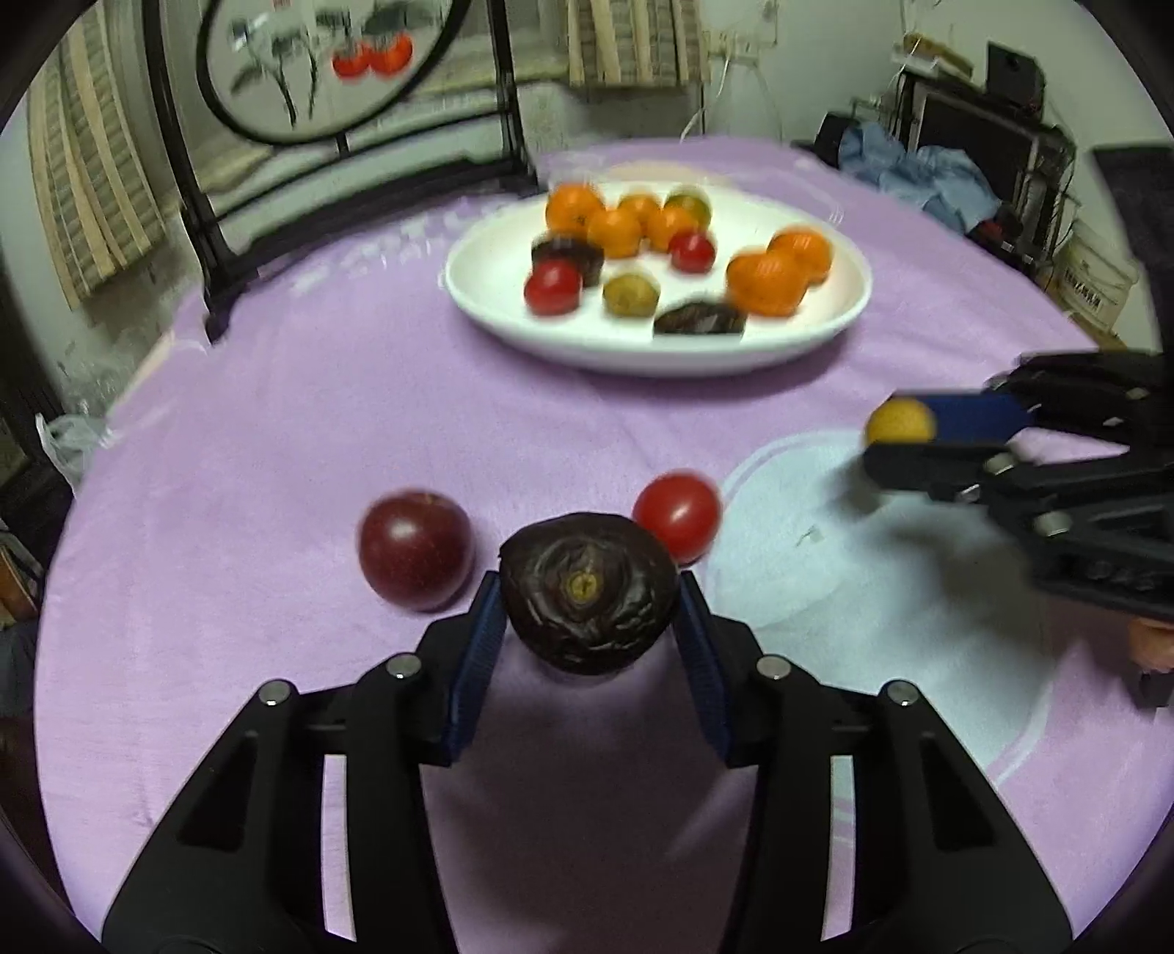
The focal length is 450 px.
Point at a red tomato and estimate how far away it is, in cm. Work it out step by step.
Location: (679, 508)
Endpoints: (653, 481), (713, 541)
Span in the image = sqrt((713 - 653)^2 + (541 - 481)^2) = 85 px
Real span: about 2.7 cm
Depth = focal length * real span / span in the image = 450 * 2.7 / 85 = 14.3 cm
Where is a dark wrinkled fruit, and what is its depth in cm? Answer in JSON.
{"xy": [588, 584], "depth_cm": 10.7}
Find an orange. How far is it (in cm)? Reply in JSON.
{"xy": [572, 203], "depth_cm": 27.1}
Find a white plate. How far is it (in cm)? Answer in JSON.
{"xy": [486, 269], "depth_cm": 25.7}
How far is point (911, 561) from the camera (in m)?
0.133
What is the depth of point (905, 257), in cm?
28.1
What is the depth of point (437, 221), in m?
0.362
